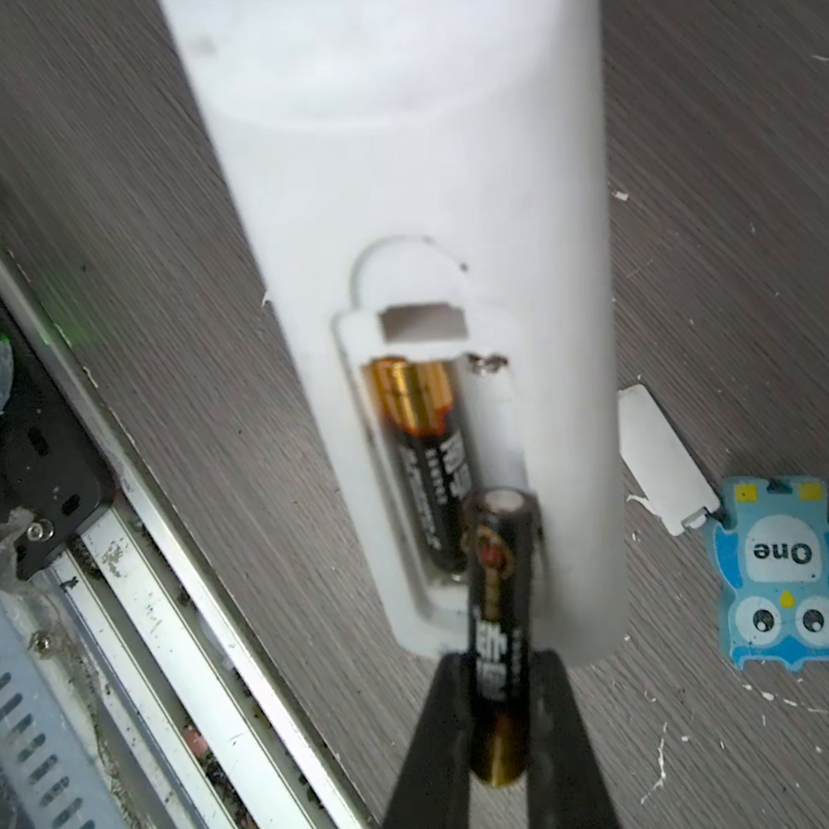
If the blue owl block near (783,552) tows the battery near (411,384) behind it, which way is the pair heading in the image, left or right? right
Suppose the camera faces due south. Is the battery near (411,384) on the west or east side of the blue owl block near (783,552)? east
